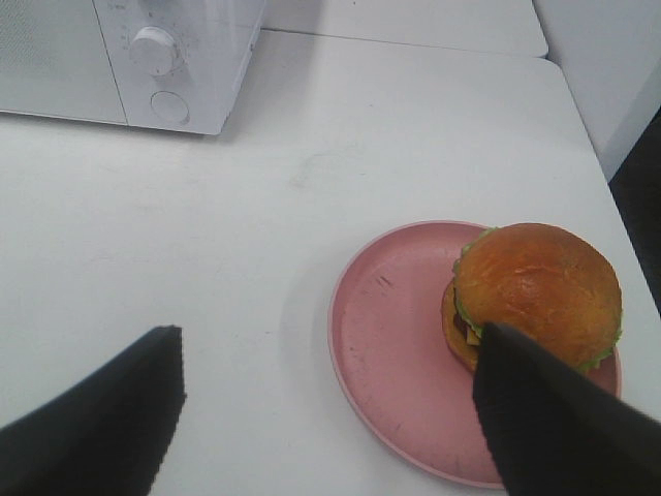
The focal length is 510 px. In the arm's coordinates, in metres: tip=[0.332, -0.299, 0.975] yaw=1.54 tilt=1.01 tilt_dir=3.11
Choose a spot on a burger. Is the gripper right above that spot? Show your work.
Burger: at (537, 291)
Spot straight below the gripper: below the image
Offset right in the image ≈ 0.137 m
Offset up in the image ≈ 0.114 m
Image right, in the arm's axes = (cos(yaw), sin(yaw)) = (cos(1.54), sin(1.54)) = (0.031, 1.000)
Image up, in the arm's axes = (-sin(yaw), cos(yaw)) = (-1.000, 0.031)
Move = offset right × image right + offset up × image up = 0.137 × (0.031, 1.000) + 0.114 × (-1.000, 0.031) = (-0.110, 0.141) m
Target = tip + move = (0.332, -0.299) + (-0.110, 0.141) = (0.222, -0.158) m
Distance to move = √((-0.110)² + 0.141²) = 0.179 m
Lined up (within 0.02 m)? 0.179 ≥ 0.02, so no
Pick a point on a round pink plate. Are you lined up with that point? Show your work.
Round pink plate: at (398, 350)
Spot straight below the gripper: below the image
Offset right in the image ≈ 0.062 m
Offset up in the image ≈ 0.113 m
Image right, in the arm's axes = (cos(yaw), sin(yaw)) = (cos(1.54), sin(1.54)) = (0.031, 1.000)
Image up, in the arm's axes = (-sin(yaw), cos(yaw)) = (-1.000, 0.031)
Move = offset right × image right + offset up × image up = 0.062 × (0.031, 1.000) + 0.113 × (-1.000, 0.031) = (-0.111, 0.066) m
Target = tip + move = (0.332, -0.299) + (-0.111, 0.066) = (0.221, -0.233) m
Distance to move = √((-0.111)² + 0.066²) = 0.129 m
Lined up (within 0.02 m)? 0.129 ≥ 0.02, so no
